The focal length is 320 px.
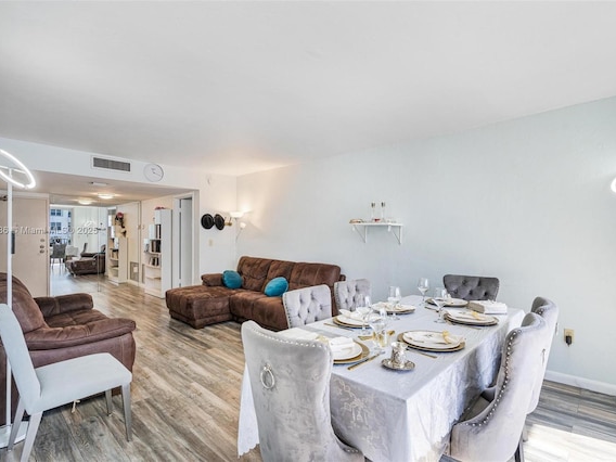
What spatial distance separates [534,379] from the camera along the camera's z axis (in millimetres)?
1540

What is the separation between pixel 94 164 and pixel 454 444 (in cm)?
527

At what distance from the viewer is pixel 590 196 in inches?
114

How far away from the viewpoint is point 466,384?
5.39 ft

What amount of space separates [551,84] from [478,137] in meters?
0.97

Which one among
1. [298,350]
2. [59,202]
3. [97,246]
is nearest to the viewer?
[298,350]

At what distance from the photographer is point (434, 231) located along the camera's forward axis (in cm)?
381

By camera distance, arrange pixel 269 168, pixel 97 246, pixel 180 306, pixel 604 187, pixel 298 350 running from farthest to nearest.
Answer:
pixel 97 246, pixel 269 168, pixel 180 306, pixel 604 187, pixel 298 350

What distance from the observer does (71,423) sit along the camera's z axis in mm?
2330

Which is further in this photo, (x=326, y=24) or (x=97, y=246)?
(x=97, y=246)

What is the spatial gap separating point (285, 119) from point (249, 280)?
10.1 ft

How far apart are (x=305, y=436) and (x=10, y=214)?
242cm

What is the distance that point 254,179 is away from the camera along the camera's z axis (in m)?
6.12

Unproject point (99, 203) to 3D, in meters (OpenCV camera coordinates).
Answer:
(-5.47, -0.73, 8.42)

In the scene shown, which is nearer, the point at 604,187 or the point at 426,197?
the point at 604,187

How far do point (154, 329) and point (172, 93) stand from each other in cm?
337

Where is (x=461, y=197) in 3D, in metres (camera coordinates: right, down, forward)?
(1.71, -0.37, 3.61)

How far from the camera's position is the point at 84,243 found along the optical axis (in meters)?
9.56

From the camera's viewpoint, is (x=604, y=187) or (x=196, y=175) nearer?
(x=604, y=187)

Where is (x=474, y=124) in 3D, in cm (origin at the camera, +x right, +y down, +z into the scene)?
(176, -113, 342)

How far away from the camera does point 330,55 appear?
83.9 inches

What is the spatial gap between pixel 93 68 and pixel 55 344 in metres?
1.99

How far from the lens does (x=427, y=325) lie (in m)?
2.13
